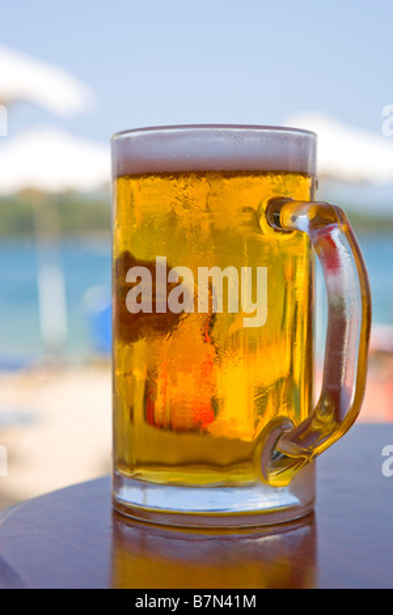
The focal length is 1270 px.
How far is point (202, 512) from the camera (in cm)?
48.0
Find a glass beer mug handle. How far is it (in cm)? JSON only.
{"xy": [338, 340], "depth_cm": 45.9}
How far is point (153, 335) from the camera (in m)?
0.488
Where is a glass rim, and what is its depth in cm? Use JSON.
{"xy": [210, 127], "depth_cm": 48.7}
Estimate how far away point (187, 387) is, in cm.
48.1
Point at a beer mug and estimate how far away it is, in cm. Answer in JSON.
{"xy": [229, 326], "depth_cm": 48.1}
